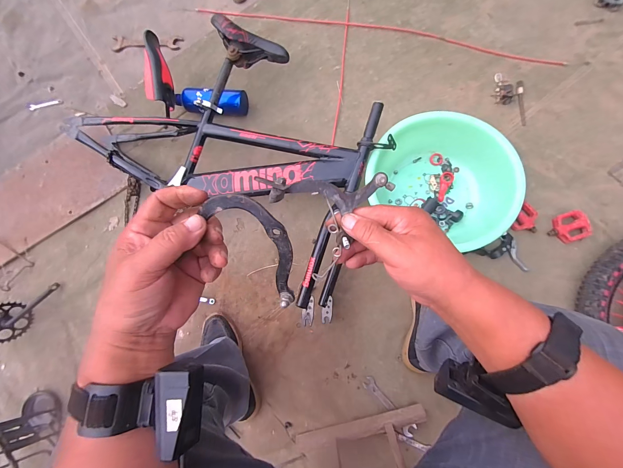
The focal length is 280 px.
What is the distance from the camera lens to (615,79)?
841mm

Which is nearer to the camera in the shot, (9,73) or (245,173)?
(245,173)

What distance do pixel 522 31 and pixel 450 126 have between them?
1.539 feet

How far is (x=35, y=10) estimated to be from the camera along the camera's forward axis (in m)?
0.970

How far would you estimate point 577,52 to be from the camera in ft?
2.734

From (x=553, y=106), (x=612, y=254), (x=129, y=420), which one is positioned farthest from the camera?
(x=553, y=106)

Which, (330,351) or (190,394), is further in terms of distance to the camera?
(330,351)

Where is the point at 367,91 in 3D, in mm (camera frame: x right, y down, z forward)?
(174, -441, 868)

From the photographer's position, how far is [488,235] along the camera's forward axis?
2.235ft

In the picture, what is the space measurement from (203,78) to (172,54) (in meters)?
0.154

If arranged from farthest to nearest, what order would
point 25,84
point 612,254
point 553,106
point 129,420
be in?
point 25,84 > point 553,106 > point 612,254 > point 129,420

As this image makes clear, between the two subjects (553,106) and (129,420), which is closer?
(129,420)

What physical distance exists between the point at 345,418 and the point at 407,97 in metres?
0.911

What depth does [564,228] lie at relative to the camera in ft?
2.460

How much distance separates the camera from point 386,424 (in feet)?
2.138

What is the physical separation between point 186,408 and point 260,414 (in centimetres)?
58.3

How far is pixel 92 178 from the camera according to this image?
2.787 ft

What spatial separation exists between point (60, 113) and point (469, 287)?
4.032ft

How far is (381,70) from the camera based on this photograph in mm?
871

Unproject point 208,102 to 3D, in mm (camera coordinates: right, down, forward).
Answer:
(-276, -352, 752)

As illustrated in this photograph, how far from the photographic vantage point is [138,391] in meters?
0.229

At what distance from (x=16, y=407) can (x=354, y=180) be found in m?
1.130

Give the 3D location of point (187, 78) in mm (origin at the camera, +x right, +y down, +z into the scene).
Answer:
(-397, -495, 893)
